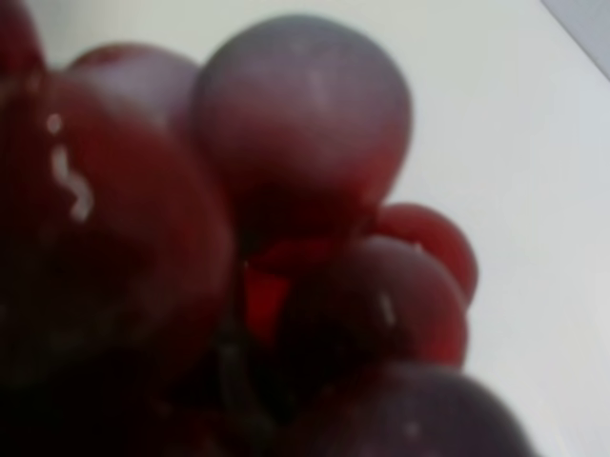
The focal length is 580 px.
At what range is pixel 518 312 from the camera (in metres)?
0.397

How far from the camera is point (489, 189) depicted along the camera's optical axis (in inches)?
17.80

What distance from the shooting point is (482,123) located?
0.489m

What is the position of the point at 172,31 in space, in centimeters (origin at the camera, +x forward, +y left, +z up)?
(46.1, 10.8, 16.3)

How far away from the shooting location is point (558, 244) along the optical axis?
432 millimetres

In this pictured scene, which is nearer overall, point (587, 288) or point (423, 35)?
point (587, 288)

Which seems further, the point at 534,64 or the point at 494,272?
the point at 534,64

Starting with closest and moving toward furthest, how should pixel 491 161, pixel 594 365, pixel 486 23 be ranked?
pixel 594 365 < pixel 491 161 < pixel 486 23

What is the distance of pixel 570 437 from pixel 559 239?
0.146 meters

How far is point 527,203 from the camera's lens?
1.474ft

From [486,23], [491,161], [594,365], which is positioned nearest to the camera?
[594,365]

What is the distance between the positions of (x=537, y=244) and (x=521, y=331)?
0.075m

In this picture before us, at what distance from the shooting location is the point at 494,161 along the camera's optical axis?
0.468m

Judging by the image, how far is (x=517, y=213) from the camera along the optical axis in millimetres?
443

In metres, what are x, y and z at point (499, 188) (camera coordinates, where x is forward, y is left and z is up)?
(0.454, -0.146, 0.040)

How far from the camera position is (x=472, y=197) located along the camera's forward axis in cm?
44.6

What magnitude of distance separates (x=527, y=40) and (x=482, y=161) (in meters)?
0.168

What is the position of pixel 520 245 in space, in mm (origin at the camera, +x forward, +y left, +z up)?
(427, -153, -3)

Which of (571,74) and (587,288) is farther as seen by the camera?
(571,74)

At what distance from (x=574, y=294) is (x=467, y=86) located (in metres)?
0.205

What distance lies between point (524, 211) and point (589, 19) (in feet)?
0.826

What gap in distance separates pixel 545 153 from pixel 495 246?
11.0 centimetres

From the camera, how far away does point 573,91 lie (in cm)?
52.6
